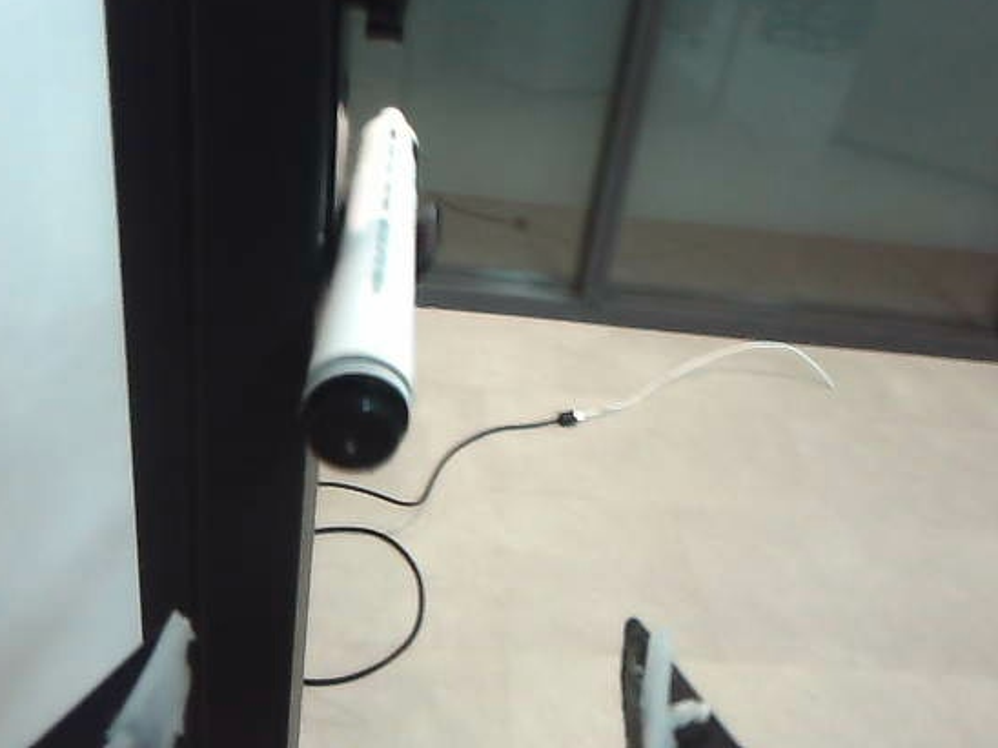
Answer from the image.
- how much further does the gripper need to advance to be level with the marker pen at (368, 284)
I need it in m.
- 0.053 m
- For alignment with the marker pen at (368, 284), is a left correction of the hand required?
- yes
